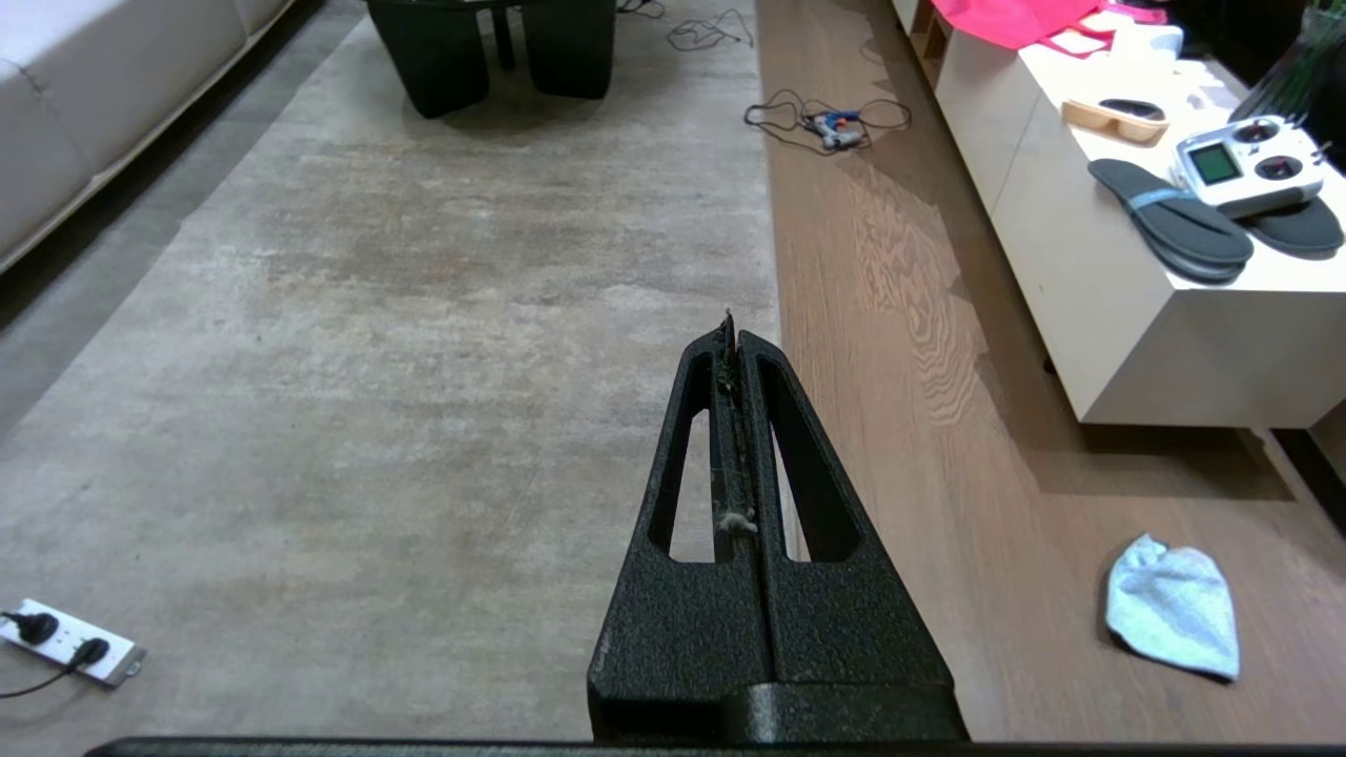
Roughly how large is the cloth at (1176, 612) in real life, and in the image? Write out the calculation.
True size ≈ 18.1 cm
Edge pixels: (1162, 663), (1195, 549)
Apparent size = √((1195 - 1162)² + (663 - 549)²) = 119 px
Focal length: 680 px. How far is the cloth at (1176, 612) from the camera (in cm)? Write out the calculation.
Depth = focal length · true size / apparent size = 680 · 18.1 / 119 = 103.4 cm
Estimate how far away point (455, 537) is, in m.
1.10
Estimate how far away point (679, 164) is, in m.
1.81
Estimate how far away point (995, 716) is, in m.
0.93
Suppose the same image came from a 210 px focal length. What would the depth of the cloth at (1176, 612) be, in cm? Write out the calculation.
Depth = focal length · true size / apparent size = 210 · 18.1 / 119 = 31.9 cm
